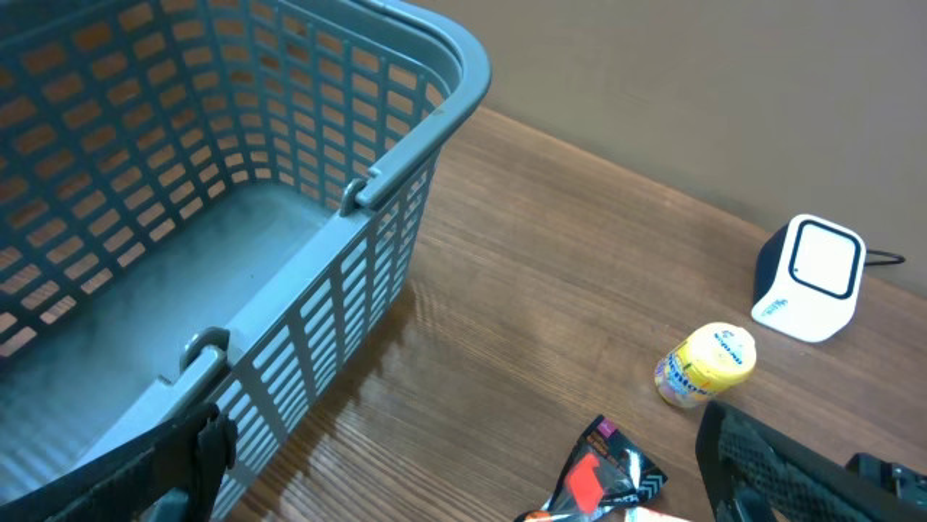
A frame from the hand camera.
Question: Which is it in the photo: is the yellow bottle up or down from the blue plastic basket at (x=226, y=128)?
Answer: Down

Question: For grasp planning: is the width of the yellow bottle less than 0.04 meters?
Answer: No

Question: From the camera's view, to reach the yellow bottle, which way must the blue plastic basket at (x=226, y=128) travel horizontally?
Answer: Right

